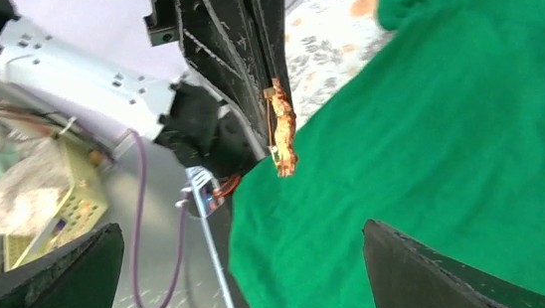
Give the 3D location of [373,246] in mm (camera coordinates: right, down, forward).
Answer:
(32, 30, 137)

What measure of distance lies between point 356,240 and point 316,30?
35.5cm

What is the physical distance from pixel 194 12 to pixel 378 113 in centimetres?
33.4

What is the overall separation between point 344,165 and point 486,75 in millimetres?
173

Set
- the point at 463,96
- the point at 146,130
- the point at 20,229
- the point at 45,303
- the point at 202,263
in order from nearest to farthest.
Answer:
1. the point at 45,303
2. the point at 463,96
3. the point at 146,130
4. the point at 202,263
5. the point at 20,229

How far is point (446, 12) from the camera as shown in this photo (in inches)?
20.53

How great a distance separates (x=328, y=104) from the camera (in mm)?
567

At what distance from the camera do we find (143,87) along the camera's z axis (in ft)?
1.64

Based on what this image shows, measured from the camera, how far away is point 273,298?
0.47 meters

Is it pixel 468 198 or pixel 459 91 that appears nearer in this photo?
pixel 468 198

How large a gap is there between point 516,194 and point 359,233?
148 millimetres

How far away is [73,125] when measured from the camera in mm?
843

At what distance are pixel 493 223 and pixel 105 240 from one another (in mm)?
357

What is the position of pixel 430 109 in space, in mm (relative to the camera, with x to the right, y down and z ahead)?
(169, -47, 478)

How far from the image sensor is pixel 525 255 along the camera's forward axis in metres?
0.36

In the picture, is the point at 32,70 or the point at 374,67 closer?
the point at 32,70

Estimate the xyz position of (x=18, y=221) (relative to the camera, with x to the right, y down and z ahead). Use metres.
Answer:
(-0.490, 0.129, 0.791)

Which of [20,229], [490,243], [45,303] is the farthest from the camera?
[20,229]

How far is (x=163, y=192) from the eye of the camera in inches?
27.71

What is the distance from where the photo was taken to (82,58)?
47.7cm

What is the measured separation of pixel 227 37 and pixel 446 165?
0.31 meters

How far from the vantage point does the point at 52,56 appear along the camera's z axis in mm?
458

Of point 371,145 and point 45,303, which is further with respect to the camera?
point 371,145
